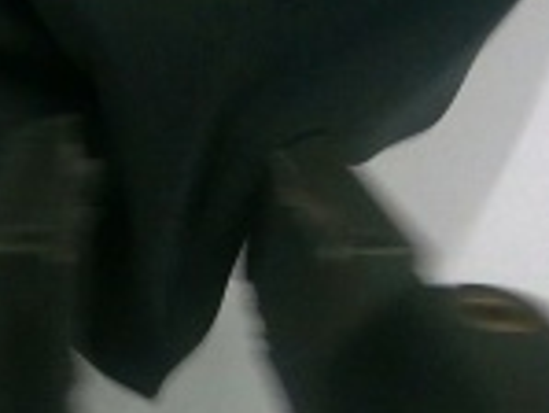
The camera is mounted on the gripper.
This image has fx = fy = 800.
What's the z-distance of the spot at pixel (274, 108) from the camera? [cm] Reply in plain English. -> Measured from the camera, the spot at pixel (274, 108) is 11.0 centimeters away.
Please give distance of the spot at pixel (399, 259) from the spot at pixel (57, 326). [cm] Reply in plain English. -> A straight line from the spot at pixel (399, 259) to the spot at pixel (57, 326) would be 3.4 centimeters long.
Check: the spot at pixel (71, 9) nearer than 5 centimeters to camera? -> No.
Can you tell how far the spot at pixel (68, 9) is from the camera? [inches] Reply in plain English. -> In this image, the depth of the spot at pixel (68, 9) is roughly 4.4 inches.
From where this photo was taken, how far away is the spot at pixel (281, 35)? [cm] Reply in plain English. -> The camera is separated from the spot at pixel (281, 35) by 11.6 centimeters.
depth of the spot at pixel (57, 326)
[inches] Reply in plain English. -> The spot at pixel (57, 326) is at a depth of 2.9 inches.
